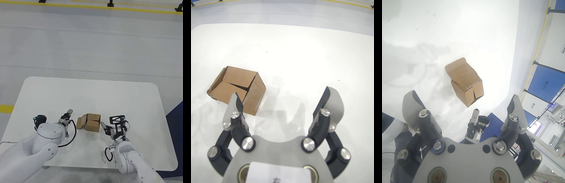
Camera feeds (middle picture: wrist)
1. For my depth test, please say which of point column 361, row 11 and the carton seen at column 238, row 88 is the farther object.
point column 361, row 11
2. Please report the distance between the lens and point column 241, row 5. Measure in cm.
194.6 centimetres
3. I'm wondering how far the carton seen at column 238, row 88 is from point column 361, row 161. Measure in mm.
290 millimetres
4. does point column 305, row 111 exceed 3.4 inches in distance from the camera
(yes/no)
yes
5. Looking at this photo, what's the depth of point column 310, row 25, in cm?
141.4 centimetres
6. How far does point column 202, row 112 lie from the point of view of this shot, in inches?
8.5 inches
